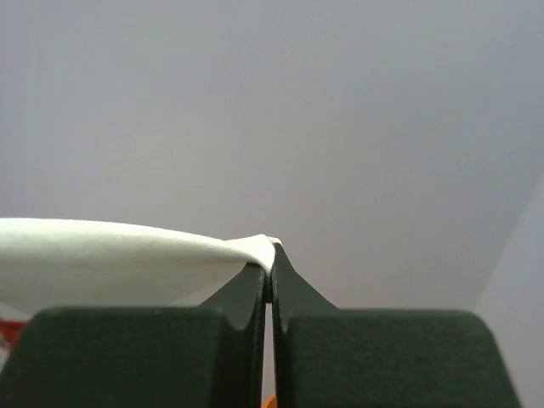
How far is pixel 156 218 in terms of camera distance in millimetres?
595

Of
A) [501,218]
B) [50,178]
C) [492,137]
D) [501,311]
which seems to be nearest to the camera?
[492,137]

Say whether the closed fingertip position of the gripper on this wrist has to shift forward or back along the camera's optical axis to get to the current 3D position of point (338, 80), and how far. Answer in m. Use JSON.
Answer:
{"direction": "forward", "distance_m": 0.332}

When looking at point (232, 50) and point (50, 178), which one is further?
point (50, 178)

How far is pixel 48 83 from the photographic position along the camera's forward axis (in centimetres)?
55.6

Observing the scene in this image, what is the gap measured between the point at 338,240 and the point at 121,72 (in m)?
0.443

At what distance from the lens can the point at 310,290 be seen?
93mm

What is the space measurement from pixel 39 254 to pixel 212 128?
1.386 ft

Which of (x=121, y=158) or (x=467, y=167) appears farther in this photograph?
(x=121, y=158)

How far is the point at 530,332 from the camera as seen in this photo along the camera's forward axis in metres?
0.433

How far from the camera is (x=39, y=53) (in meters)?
0.542

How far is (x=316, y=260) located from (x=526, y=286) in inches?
13.11

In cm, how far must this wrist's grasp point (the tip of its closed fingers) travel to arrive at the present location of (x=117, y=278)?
6.6

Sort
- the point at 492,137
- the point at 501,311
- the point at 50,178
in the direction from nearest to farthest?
the point at 492,137 → the point at 501,311 → the point at 50,178

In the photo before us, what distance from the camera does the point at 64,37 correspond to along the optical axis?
0.529 metres

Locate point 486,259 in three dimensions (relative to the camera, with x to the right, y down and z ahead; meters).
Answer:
(0.337, 0.082, 0.520)

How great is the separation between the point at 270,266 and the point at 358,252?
460mm

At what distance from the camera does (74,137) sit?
1.897 feet

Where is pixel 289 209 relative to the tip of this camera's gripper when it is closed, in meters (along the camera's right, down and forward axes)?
(0.029, -0.016, 0.399)

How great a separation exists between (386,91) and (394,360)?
50.3 cm

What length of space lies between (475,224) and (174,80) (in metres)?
0.517

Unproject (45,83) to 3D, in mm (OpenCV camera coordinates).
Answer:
(-383, -209, 557)

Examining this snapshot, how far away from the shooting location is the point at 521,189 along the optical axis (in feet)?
1.585

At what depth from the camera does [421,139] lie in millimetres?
485

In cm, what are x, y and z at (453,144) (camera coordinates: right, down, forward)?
(26.3, -9.1, 48.0)

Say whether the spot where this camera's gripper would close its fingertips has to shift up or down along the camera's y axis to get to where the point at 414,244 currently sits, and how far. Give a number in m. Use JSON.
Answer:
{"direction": "down", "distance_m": 0.039}
